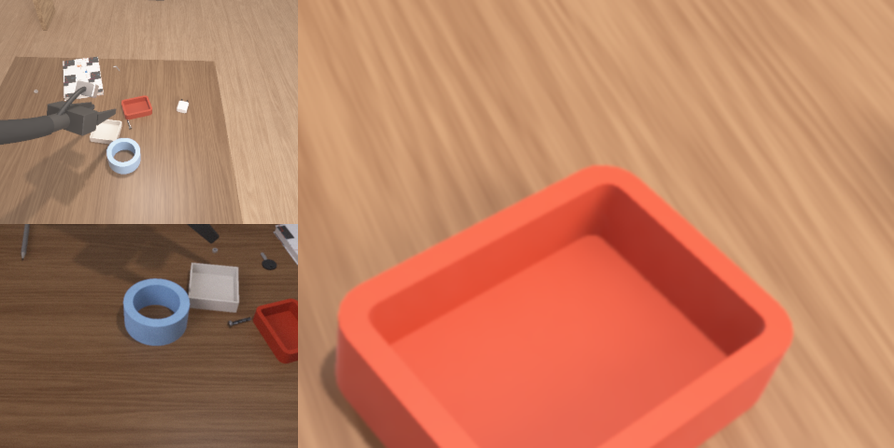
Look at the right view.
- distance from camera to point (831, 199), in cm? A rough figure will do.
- Looks like 38 cm.
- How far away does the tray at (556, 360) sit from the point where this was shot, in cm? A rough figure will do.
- Close to 31 cm.
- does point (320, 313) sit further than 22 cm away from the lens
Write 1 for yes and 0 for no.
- 1
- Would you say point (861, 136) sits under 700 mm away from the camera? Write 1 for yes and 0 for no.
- 1
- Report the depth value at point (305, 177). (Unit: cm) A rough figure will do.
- 34 cm.
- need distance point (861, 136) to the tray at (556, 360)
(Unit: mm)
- Estimated: 158 mm.
